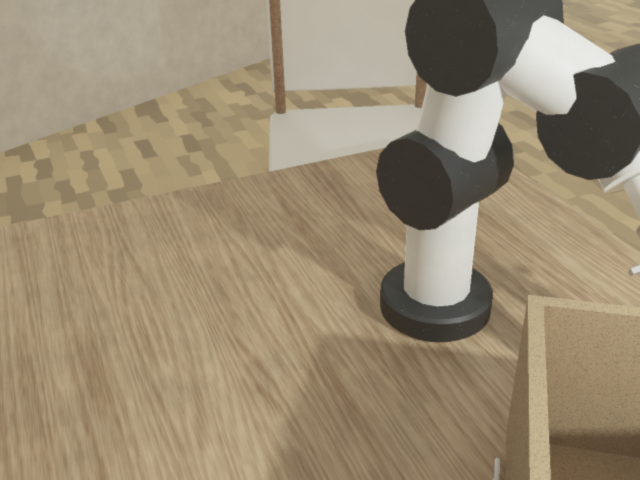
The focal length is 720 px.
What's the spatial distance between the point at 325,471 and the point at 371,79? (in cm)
139.5
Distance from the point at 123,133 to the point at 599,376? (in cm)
266.2
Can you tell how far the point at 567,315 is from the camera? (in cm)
62.6
